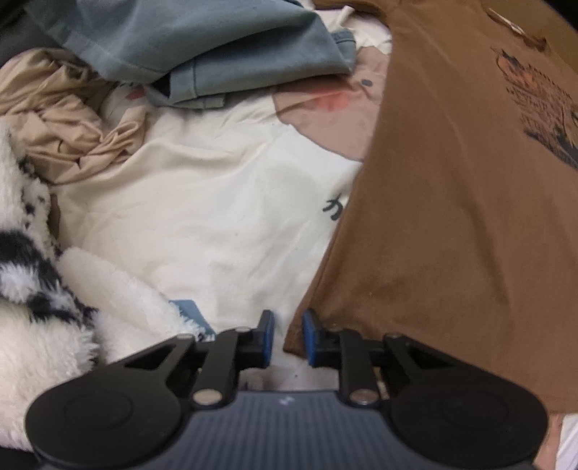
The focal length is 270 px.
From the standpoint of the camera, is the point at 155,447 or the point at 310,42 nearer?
the point at 155,447

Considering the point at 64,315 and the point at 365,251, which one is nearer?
the point at 64,315

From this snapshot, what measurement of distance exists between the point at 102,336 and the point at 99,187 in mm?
143

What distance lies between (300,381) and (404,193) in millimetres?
132

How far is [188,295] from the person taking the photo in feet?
0.492

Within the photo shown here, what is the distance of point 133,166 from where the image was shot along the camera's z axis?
0.181 meters

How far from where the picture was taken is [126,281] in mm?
146

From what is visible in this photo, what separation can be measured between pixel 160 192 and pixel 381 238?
0.159 m

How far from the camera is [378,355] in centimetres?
9.0

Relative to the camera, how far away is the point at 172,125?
19.2 centimetres

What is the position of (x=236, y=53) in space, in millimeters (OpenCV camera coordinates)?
(-41, -161, 168)

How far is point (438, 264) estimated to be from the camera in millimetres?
147

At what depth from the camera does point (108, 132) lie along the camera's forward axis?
18.9 centimetres

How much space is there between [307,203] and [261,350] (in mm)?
94

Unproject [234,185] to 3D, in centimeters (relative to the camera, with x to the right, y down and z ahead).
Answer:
(-3.5, -4.4, 17.0)

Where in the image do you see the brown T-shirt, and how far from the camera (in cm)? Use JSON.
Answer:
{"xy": [452, 217], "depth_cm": 15.5}

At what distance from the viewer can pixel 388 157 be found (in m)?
0.166

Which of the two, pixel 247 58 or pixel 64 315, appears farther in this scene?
pixel 247 58

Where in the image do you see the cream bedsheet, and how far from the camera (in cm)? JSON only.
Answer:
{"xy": [202, 203], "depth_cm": 17.2}
